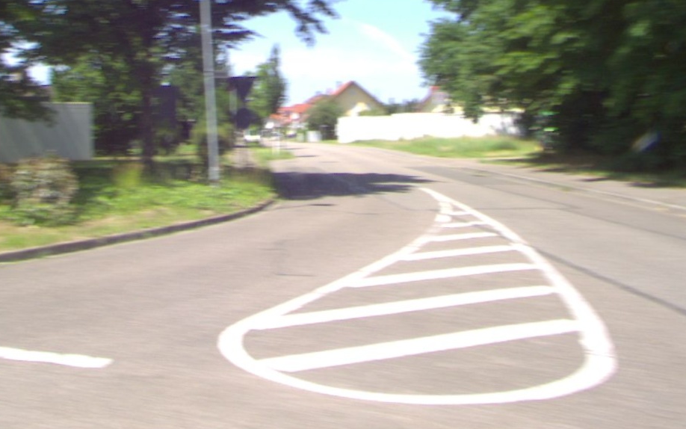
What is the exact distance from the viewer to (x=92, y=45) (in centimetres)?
1550

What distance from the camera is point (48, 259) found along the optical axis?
8.72 metres

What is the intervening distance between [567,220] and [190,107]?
53.7 metres

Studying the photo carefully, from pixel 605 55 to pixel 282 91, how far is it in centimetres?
2085

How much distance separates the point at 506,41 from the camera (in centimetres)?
2438

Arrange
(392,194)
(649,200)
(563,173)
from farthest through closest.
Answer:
(563,173) → (392,194) → (649,200)

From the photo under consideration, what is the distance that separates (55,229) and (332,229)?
4.10m

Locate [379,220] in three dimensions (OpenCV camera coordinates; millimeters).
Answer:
(573, 90, 12421)

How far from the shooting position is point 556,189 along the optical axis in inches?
758

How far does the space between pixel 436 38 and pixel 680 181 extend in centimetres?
3554

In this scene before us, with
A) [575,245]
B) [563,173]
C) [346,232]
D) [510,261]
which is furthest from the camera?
[563,173]

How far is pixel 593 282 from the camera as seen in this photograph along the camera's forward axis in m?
7.64

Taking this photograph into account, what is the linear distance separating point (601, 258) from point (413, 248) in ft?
7.05

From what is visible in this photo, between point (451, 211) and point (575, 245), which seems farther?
point (451, 211)

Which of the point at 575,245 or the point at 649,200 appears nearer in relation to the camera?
the point at 575,245

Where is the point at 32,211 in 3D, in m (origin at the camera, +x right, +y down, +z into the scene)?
(-4.59, -0.03, 10.40)

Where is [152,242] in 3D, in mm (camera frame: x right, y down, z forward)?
(-2691, 391, 10134)

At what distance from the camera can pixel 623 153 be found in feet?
72.9

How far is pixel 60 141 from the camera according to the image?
2900cm

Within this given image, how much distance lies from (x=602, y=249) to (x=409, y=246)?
2.35m

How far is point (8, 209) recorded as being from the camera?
10830 millimetres

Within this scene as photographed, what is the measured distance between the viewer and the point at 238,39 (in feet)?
62.7

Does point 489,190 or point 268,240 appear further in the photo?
point 489,190
